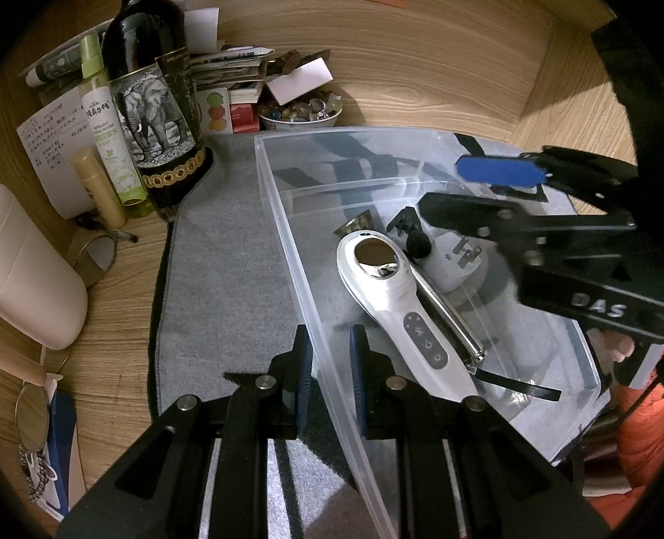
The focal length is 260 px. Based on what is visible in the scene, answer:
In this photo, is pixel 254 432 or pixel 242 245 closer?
pixel 254 432

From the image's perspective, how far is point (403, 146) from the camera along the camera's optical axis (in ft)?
0.66

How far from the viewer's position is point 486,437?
48 millimetres

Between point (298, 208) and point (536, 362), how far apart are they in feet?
0.84

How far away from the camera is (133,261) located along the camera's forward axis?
197 mm

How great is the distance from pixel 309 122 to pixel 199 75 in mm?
132

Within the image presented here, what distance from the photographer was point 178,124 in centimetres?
15.1

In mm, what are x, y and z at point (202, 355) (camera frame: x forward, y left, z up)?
(152, 87, -58)

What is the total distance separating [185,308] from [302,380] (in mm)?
133

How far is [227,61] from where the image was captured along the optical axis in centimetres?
17.0

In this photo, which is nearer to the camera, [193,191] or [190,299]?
[190,299]

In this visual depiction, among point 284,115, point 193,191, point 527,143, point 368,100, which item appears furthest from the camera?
point 527,143

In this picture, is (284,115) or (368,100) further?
(368,100)

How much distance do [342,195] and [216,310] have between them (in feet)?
0.49

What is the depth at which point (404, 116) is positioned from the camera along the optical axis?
0.37 meters

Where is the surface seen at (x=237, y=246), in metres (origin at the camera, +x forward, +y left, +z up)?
(0.202, 0.077, 0.019)

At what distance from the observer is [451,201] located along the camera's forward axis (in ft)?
0.36

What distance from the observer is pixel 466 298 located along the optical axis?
7.68 inches

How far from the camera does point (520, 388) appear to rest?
5.26 inches

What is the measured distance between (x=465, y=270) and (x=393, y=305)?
0.220 feet

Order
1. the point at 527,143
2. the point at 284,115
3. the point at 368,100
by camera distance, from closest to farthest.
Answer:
the point at 284,115, the point at 368,100, the point at 527,143

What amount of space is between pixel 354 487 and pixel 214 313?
0.15 metres

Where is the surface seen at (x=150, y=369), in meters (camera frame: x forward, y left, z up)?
(0.146, 0.133, -0.073)
